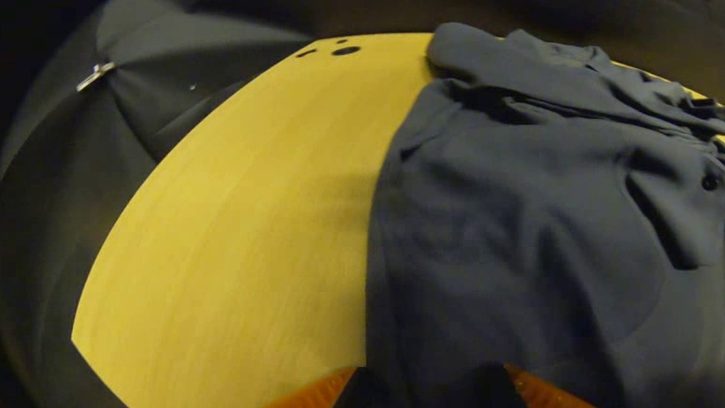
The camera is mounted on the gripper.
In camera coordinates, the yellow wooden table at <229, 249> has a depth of 0.21 m.
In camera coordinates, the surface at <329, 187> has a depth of 0.23 m.
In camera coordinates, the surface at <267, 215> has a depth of 0.22 m.
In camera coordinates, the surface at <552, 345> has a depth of 0.11 m.
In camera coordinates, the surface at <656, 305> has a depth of 0.10 m.
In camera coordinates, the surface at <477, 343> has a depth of 0.12 m.
